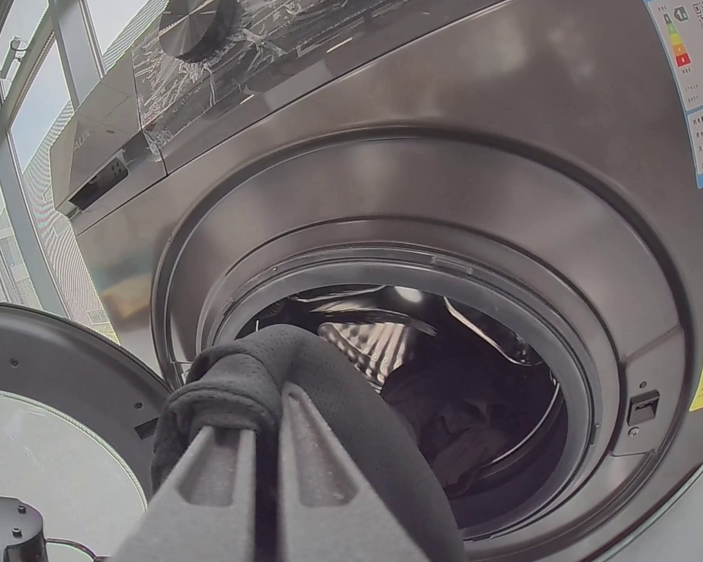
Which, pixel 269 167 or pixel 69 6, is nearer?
pixel 269 167

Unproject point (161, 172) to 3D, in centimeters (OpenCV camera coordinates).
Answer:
(-13.9, -7.9, 19.8)

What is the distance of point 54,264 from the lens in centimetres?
154.3

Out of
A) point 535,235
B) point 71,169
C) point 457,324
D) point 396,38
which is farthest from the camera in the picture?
point 457,324

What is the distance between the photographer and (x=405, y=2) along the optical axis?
0.386ft

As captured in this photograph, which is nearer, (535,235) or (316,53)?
(316,53)

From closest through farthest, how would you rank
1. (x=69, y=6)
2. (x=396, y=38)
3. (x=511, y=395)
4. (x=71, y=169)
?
(x=396, y=38), (x=71, y=169), (x=511, y=395), (x=69, y=6)

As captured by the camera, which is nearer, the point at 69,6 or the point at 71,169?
the point at 71,169

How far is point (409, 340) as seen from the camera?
55.2cm

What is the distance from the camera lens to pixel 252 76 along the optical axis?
0.493 feet

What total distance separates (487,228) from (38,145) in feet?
7.563

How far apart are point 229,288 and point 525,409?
335mm

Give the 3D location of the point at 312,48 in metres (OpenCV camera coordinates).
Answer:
(-0.014, -0.119, 0.137)

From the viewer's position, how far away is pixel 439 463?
325 mm

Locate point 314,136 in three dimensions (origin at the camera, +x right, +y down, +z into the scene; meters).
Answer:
(-0.018, -0.079, 0.163)

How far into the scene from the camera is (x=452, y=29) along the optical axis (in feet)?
0.398

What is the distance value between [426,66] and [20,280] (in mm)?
3221

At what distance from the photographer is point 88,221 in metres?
0.255

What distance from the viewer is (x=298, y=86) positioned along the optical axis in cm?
14.9

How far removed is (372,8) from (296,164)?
0.097 meters

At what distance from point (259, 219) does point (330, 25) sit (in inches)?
5.12

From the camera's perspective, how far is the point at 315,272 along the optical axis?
0.666 feet

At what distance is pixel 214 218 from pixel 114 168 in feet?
0.353
